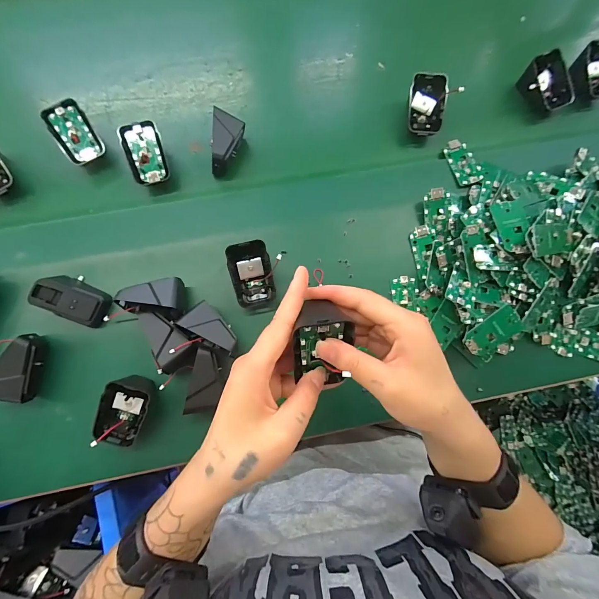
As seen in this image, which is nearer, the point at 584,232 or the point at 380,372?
the point at 380,372

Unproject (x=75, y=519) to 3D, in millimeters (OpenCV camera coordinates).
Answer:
(-285, 279, 399)

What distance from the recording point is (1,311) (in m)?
0.351

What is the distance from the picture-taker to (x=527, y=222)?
1.139 ft

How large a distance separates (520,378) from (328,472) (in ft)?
0.815

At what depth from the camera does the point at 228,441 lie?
0.671ft

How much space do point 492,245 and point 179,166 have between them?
0.389 metres

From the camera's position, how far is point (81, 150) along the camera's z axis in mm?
376

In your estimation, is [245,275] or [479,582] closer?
[479,582]

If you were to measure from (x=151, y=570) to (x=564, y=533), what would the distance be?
0.352 m

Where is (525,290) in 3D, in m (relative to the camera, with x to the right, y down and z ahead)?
(0.248, -0.010, 0.345)

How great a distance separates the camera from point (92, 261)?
0.373m

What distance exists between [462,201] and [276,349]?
31.8cm

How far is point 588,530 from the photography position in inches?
24.36

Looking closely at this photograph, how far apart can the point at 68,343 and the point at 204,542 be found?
251 mm

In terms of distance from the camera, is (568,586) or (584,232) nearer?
(568,586)

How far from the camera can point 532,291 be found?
0.346 meters

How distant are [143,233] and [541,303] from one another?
0.472m

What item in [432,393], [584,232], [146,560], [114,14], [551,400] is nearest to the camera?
[432,393]

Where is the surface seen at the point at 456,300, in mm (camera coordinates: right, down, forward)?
(167, 2, 336)

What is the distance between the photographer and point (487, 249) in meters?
0.350

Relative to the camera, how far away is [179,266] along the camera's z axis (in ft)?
1.268

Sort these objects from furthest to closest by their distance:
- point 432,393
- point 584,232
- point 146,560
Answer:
1. point 584,232
2. point 146,560
3. point 432,393
